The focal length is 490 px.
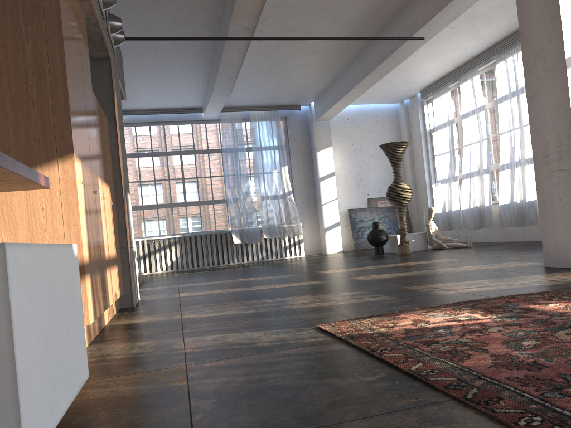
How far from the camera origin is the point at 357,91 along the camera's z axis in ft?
34.1

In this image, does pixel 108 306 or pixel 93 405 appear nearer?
pixel 93 405

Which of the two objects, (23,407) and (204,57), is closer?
(23,407)

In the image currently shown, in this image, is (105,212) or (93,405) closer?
(93,405)

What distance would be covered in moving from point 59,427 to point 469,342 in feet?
5.77

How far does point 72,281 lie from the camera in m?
1.89

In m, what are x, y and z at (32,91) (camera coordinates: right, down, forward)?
(-1.74, -0.84, 3.12)

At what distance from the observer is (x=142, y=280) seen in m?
9.01

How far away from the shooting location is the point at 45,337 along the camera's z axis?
145 cm

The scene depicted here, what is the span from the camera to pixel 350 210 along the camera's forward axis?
1341cm

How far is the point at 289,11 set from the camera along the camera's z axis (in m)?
7.47

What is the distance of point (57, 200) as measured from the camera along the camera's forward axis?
10.3ft

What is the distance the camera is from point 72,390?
67.7 inches

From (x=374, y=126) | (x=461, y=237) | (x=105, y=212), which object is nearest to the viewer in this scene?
(x=105, y=212)

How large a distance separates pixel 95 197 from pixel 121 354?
1507 millimetres

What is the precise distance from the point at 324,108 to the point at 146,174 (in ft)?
15.2

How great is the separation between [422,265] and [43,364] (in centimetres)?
588

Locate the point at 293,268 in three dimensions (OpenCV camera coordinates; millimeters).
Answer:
(-226, 774, 8658)

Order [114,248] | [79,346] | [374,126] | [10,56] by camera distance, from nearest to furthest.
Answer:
[79,346] → [10,56] → [114,248] → [374,126]

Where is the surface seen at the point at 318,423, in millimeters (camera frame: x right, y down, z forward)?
(39, 635, 1578)

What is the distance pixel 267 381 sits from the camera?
82.3 inches

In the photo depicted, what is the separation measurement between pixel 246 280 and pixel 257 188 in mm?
5557

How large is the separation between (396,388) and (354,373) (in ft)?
0.92
